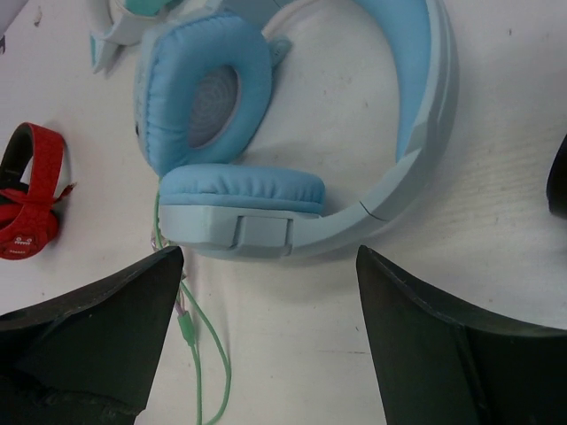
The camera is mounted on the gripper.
In a horizontally flipped copy of this photo, which side of the padded cup at (219, 185) would the headphones at (28, 220) be on: left or right? Answer in JSON.

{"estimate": "right"}

To move the headphones at (28, 220) away from the middle of the image, do I slide it right or left? Answer in JSON.

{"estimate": "left"}

Which direction should the headphones at (28, 220) be pushed, away from the camera or toward the camera, so it ends up the same distance from the lens as the padded cup at (219, 185)? Answer in JSON.

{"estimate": "toward the camera"}

Suppose a lens blur is added that grows stronger with distance from the camera. Which of the padded cup at (219, 185) or the headphones at (28, 220) would be more blurred? Answer in JSON.

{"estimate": "the headphones"}

